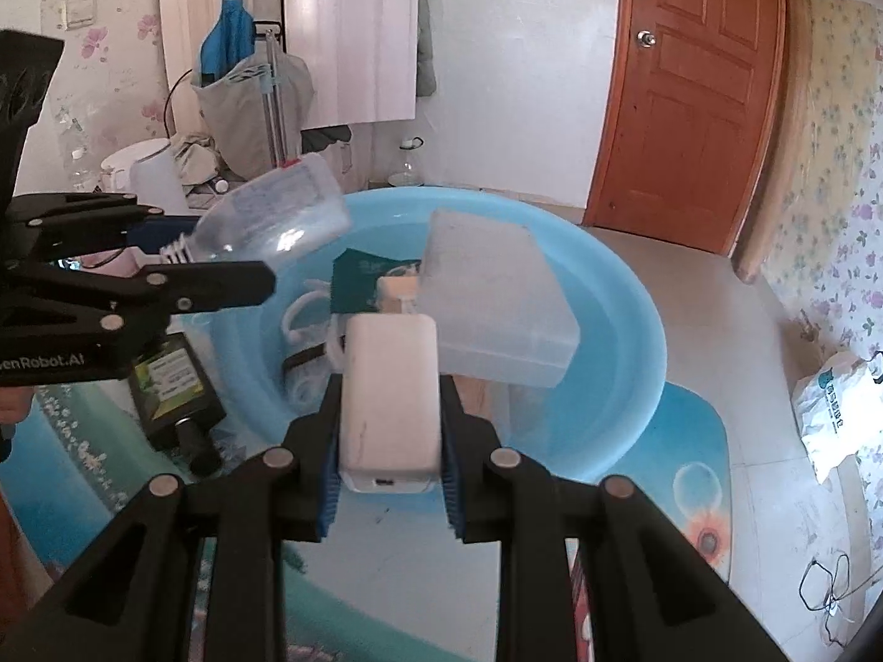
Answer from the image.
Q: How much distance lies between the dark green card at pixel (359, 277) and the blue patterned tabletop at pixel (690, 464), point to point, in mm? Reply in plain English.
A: distance from the dark green card at pixel (359, 277) to the blue patterned tabletop at pixel (690, 464) is roughly 247 mm
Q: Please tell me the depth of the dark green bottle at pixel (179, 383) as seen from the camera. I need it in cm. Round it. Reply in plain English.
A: The estimated depth of the dark green bottle at pixel (179, 383) from the camera is 21 cm.
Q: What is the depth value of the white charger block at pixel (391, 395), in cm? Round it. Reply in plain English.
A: From the viewpoint of this photo, the white charger block at pixel (391, 395) is 10 cm away.
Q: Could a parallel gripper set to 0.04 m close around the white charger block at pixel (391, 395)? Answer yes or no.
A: Yes.
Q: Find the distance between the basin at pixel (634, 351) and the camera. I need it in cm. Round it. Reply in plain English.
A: Relative to the camera, the basin at pixel (634, 351) sits at a depth of 16 cm.
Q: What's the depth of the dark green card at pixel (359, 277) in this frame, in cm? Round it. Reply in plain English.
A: From where the picture was taken, the dark green card at pixel (359, 277) is about 21 cm away.
